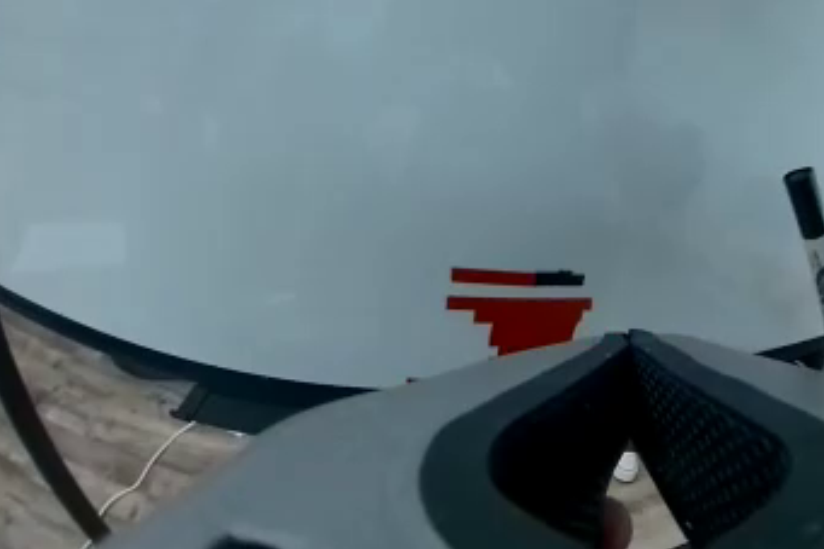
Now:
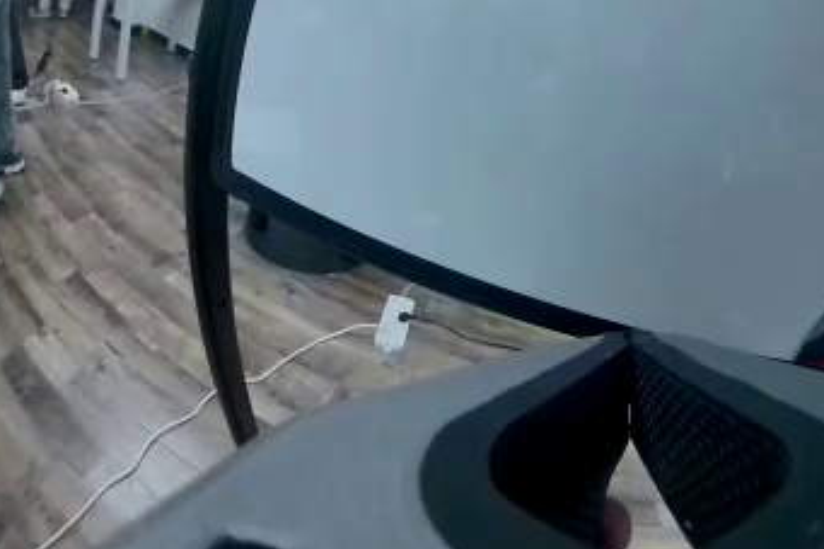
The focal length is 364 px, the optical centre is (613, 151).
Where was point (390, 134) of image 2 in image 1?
out of view
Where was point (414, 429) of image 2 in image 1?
on the gripper
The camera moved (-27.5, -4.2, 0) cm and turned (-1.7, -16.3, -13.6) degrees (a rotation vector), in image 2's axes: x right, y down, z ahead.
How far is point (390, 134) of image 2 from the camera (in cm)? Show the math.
In image 1: out of view, so can't triangulate
Depth ~ 19.3 cm
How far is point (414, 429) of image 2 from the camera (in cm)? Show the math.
In image 1: it moves with the camera, so can't triangulate
Depth ~ 5.4 cm
